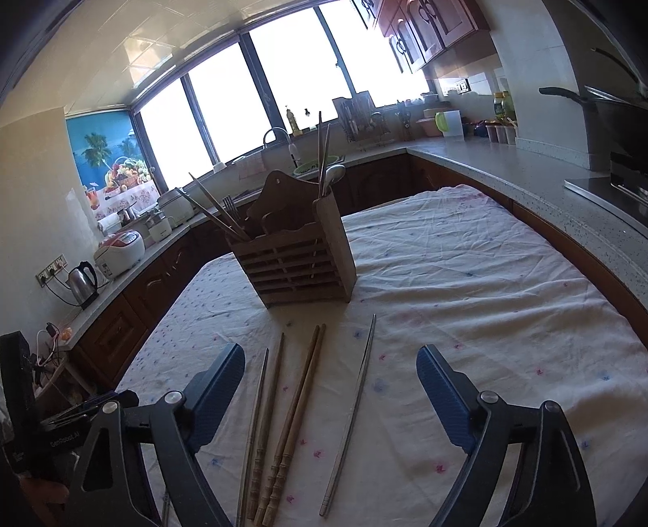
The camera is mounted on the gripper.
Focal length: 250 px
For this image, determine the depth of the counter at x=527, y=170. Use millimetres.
397 millimetres
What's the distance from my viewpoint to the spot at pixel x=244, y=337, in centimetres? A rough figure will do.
34 centimetres
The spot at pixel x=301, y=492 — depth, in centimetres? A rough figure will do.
14 centimetres
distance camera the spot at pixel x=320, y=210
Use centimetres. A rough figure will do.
28 centimetres
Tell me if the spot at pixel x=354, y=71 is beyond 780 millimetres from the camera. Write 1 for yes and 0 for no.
1
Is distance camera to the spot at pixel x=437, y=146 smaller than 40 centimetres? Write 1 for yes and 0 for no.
0
